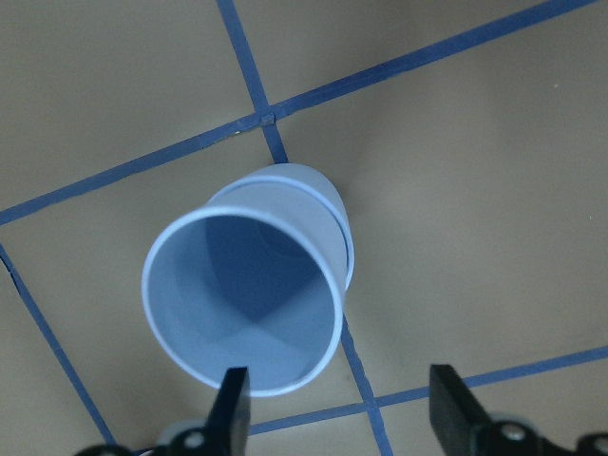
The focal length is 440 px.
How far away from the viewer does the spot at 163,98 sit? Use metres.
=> Roughly 0.299 m.
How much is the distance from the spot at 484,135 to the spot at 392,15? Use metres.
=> Roughly 0.094 m.
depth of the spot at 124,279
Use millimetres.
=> Roughly 347 mm.
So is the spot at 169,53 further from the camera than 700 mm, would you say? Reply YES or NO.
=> NO.
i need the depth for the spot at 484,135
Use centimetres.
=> Roughly 28.1 cm.
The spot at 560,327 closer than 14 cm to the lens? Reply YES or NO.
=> NO.
